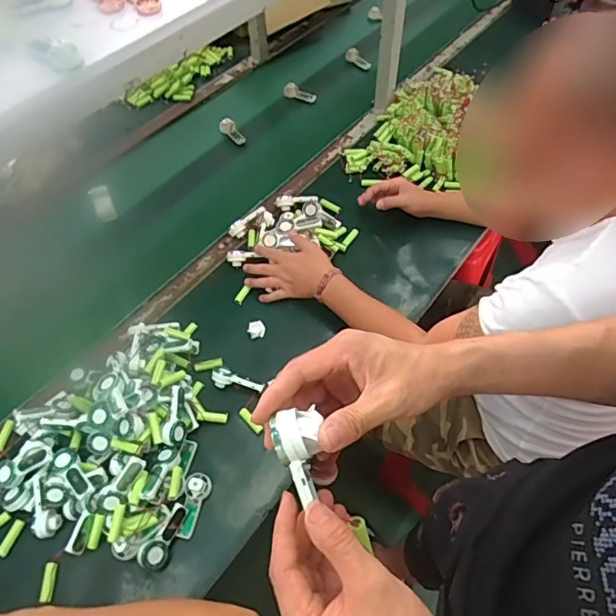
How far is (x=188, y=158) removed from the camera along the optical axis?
1.259 metres

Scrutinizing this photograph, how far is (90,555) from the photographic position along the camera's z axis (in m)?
0.734

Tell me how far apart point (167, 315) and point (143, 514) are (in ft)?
1.196

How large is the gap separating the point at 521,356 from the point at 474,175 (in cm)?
88.4

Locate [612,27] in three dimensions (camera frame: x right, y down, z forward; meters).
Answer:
(0.378, -0.349, 0.627)

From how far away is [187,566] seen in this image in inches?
29.12

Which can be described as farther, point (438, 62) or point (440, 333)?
point (438, 62)

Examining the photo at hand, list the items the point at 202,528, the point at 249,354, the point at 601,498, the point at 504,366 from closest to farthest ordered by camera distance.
the point at 601,498
the point at 504,366
the point at 202,528
the point at 249,354

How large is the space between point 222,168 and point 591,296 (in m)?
0.941

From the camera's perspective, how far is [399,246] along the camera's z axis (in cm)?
109.1

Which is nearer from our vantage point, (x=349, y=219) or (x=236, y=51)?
(x=349, y=219)

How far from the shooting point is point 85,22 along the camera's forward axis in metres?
0.721

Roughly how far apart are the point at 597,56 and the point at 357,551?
2.370 ft

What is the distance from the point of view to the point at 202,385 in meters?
0.891

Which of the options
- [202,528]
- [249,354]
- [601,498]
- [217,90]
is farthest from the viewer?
[217,90]

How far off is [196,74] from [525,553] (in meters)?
1.462

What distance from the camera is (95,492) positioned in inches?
29.15

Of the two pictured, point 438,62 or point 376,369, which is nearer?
point 376,369

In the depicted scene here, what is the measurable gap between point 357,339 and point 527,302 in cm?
37.6

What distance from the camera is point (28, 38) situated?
27.29 inches

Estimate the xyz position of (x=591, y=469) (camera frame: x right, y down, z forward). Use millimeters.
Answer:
(238, 135, 420)

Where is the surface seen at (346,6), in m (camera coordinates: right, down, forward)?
(0.130, -1.022, 1.709)

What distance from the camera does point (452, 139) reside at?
118.0cm
